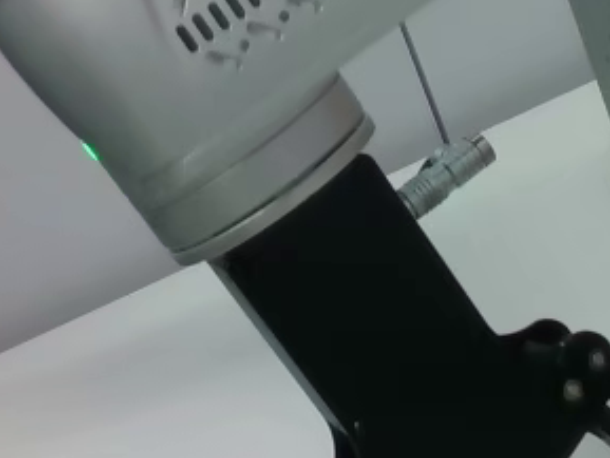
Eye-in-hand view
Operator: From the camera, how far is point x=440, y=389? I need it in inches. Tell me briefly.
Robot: It's about 11.9 inches away.
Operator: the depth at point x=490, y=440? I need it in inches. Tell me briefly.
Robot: Its depth is about 12.1 inches.
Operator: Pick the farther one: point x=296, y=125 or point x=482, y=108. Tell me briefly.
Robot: Point x=482, y=108 lies farther out.
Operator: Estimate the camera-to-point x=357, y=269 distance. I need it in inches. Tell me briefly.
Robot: It's roughly 11.5 inches from the lens.
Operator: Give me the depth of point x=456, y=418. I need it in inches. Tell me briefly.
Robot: Around 12.0 inches.
